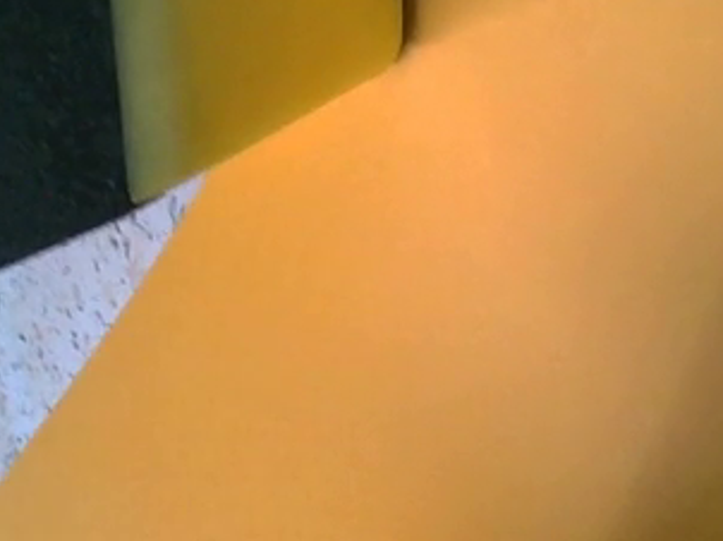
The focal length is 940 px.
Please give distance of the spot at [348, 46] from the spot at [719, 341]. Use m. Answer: ~0.048 m
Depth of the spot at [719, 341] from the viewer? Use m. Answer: ~0.084 m
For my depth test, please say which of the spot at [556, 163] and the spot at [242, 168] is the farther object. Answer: the spot at [242, 168]
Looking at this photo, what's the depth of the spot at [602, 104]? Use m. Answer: ~0.091 m
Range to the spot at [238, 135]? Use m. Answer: ~0.087 m
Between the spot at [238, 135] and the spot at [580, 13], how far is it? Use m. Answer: ~0.035 m
